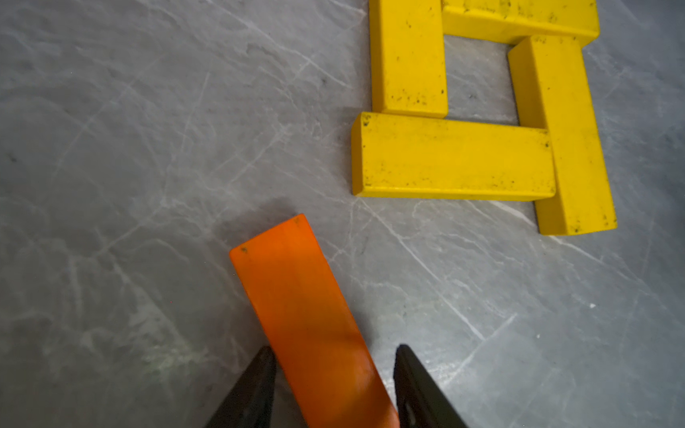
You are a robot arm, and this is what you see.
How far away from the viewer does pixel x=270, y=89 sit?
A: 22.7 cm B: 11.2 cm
B: 11.2 cm
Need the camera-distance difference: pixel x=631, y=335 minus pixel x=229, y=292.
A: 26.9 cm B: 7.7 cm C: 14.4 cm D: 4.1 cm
D: 4.1 cm
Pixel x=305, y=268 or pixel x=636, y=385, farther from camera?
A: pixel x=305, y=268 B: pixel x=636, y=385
B: pixel x=636, y=385
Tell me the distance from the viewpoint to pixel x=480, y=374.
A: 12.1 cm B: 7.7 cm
A: 12.1 cm
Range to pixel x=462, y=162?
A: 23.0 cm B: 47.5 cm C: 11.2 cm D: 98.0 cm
C: 11.2 cm
